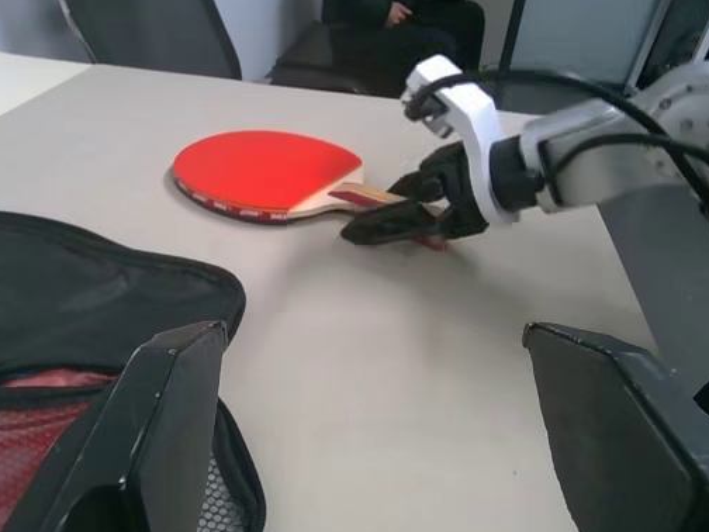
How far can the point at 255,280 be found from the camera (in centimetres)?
39.3

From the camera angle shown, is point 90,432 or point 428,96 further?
point 428,96

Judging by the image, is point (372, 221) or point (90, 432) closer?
point (90, 432)

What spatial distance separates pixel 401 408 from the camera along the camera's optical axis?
0.300 m

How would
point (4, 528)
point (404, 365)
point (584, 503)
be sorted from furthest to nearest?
point (404, 365) > point (584, 503) > point (4, 528)

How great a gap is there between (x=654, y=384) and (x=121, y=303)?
1.126 ft

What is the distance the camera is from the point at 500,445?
281 mm

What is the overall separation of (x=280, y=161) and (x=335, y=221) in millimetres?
103

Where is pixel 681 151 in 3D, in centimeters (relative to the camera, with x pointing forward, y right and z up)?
(30.6, 17.8, 6.3)

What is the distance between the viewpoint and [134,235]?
0.429 metres

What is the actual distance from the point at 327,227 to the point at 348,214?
0.027 metres

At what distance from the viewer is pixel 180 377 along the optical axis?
73 mm

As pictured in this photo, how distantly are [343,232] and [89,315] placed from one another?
0.654 feet

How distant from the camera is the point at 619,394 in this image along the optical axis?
72 millimetres

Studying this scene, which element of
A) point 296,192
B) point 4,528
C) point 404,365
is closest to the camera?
point 4,528

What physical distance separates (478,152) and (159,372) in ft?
1.057

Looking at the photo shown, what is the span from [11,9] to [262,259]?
2.678 feet

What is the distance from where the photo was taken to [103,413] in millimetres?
64

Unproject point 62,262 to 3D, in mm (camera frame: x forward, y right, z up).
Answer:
(383, -211, 3)

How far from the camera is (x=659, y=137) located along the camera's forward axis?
310 millimetres

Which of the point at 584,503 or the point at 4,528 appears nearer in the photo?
the point at 4,528

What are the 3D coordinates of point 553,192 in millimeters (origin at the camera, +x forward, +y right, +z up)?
(358, 127, 47)

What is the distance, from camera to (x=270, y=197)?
0.469m
